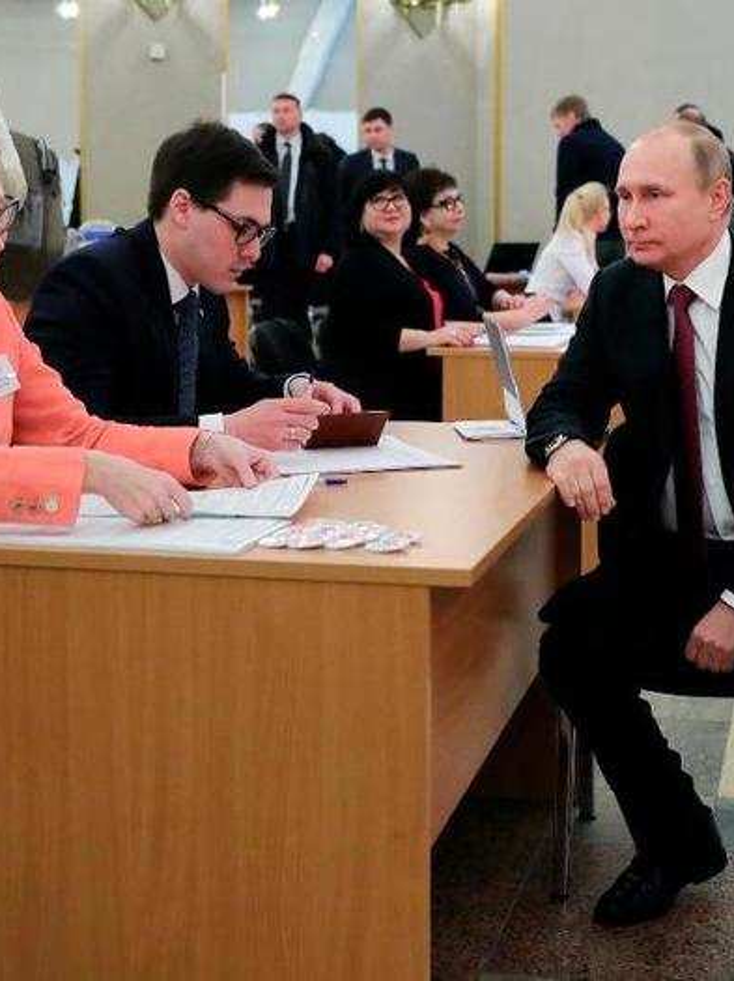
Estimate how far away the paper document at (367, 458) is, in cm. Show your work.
Opposite edges: (279, 469), (454, 460)
Actual size ≈ 28.5 cm
Size in pixels = √((454 − 279)² + (469 − 460)²) = 175 px
Focal length ≈ 1650 px
Depth = focal length × actual size / size in pixels = 1650 × 28.5 / 175 = 268.7 cm
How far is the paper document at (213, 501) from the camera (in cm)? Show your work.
Opposite edges: (78, 515), (312, 492)
Actual size ≈ 31.7 cm
Size in pixels = √((312 − 78)² + (515 − 492)²) = 235 px
Depth = focal length × actual size / size in pixels = 1650 × 31.7 / 235 = 222.6 cm
